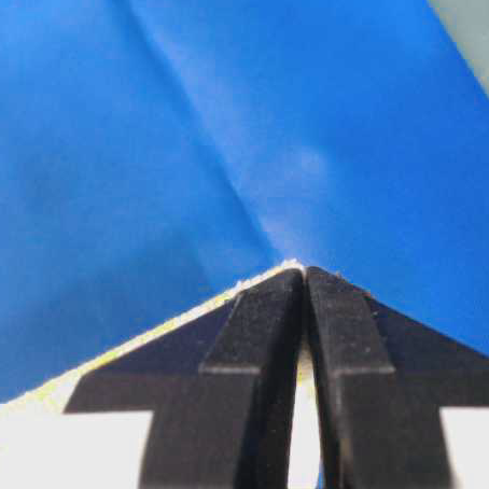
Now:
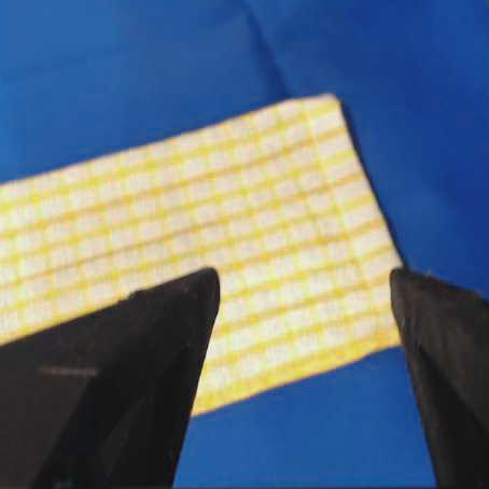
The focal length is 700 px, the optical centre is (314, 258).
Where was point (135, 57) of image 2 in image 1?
out of view
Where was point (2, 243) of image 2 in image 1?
out of view
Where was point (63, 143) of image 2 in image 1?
out of view
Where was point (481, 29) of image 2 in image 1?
out of view
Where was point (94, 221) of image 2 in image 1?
out of view
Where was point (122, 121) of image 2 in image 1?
out of view
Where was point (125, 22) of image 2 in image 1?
out of view
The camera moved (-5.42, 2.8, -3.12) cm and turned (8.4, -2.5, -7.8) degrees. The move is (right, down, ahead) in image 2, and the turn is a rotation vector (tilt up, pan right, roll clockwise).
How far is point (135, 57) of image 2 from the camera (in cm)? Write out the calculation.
Same point in image 1: out of view, so can't triangulate
Estimated depth ~ 37.8 cm
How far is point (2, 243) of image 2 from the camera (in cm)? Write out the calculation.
Same point in image 1: out of view, so can't triangulate
Estimated depth ~ 32.8 cm
